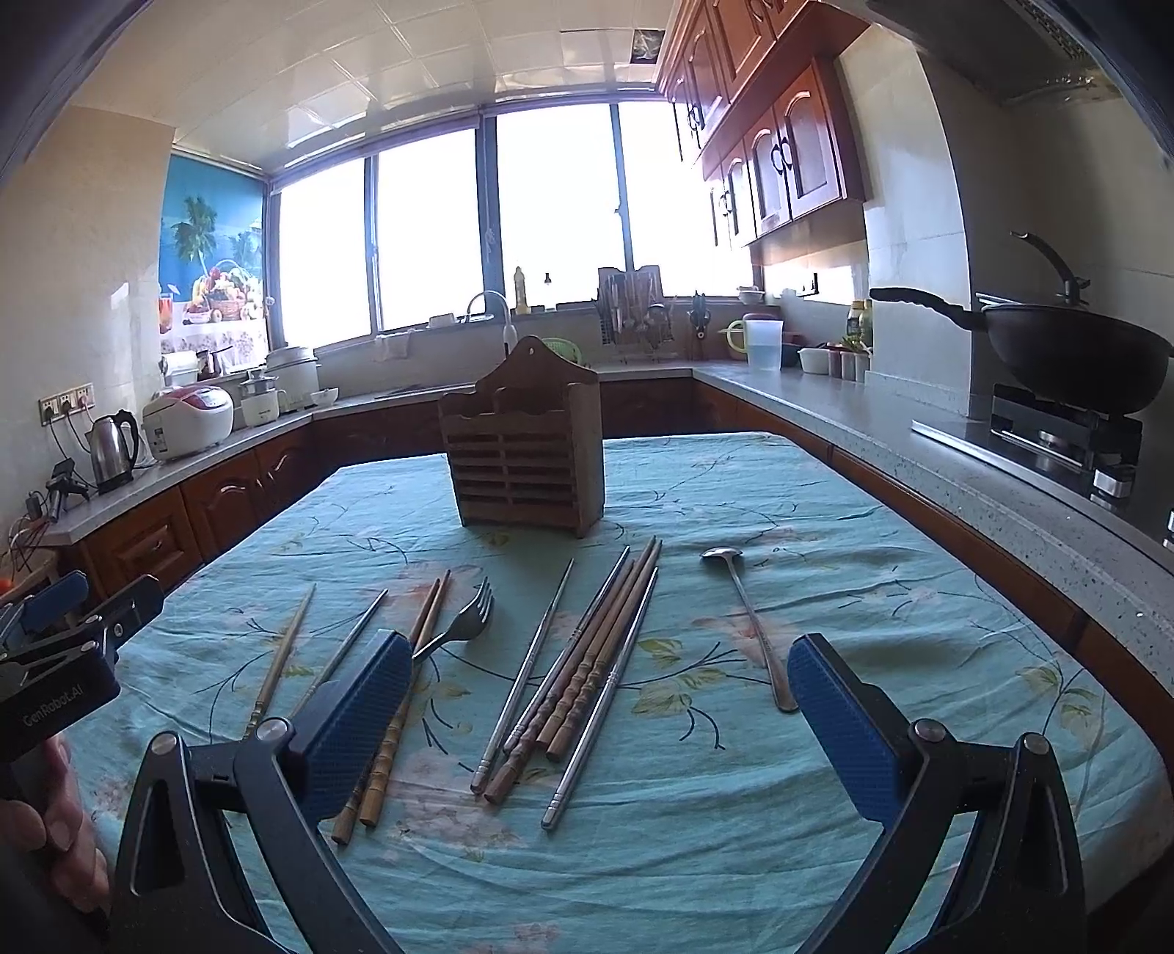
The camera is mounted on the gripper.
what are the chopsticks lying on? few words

a light blue floral tablecloth

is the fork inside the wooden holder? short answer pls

no, it's on the table

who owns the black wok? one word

unknown

Give me the range from the camera to the slatted wooden utensil holder located at (525, 456). Use m.

0.393

Would you say the slatted wooden utensil holder located at (525, 456) is wider than 0.06 m?

Yes.

